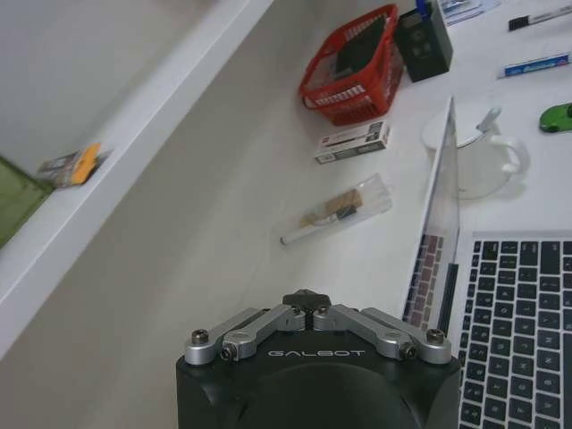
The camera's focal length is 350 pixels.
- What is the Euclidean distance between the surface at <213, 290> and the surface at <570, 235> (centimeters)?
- I'd say 45.5 cm.
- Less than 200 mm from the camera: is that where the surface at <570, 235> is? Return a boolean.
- False
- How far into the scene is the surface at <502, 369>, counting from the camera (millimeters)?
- Roughly 328 mm from the viewpoint.
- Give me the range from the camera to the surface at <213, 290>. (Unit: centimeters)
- Close to 54.2 cm.
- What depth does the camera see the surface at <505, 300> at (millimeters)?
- 364 mm, roughly.
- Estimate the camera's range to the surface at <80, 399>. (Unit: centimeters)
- Depth: 41.2 cm.
